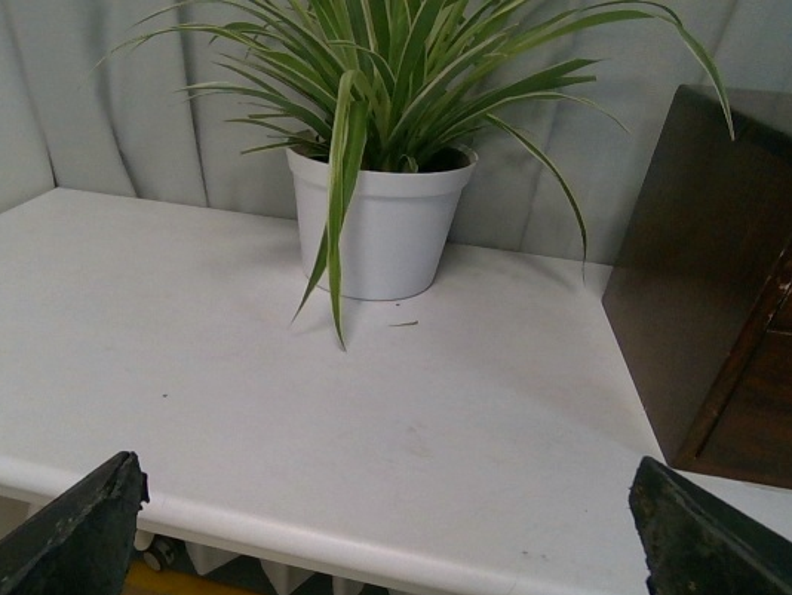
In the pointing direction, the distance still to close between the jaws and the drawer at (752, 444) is twenty-two centimetres.
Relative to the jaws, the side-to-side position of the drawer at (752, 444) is twenty-six centimetres right.
